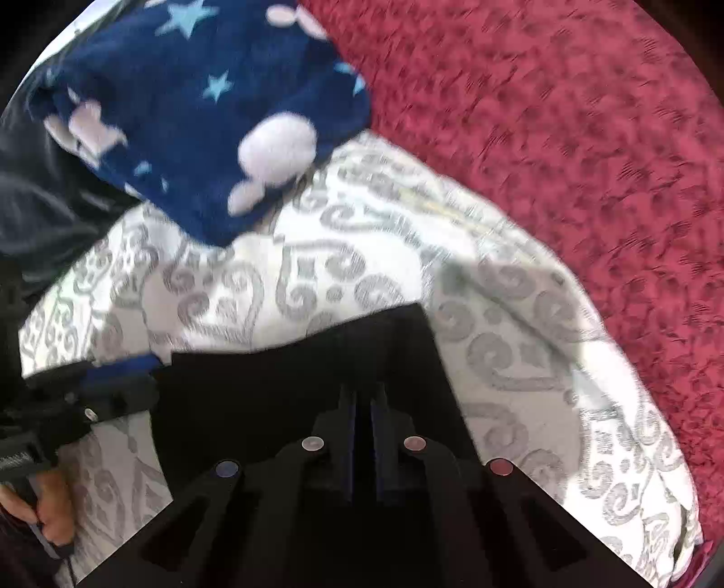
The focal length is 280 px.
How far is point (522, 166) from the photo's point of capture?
0.361ft

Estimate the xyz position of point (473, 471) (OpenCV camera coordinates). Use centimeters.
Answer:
(3.0, 4.3, 6.4)

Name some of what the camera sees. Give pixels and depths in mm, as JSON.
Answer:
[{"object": "pillow", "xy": [203, 113], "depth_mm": 123}]

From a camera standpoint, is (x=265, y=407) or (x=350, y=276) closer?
(x=265, y=407)

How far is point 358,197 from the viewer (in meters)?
0.165

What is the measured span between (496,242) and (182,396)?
195mm

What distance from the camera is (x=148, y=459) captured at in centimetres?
11.7

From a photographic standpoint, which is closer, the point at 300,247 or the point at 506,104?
the point at 506,104

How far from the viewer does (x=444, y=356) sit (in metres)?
0.128

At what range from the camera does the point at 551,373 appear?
4.37 inches

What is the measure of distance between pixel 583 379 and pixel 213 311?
21.1cm

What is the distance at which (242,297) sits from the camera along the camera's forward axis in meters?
0.159

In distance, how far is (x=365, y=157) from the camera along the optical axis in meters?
0.173

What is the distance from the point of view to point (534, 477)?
0.321 feet

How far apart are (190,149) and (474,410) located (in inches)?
8.67

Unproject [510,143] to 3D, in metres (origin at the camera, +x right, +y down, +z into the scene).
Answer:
(0.074, -0.087, 0.107)

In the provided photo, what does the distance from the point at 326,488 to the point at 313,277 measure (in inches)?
4.61

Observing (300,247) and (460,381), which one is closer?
(460,381)
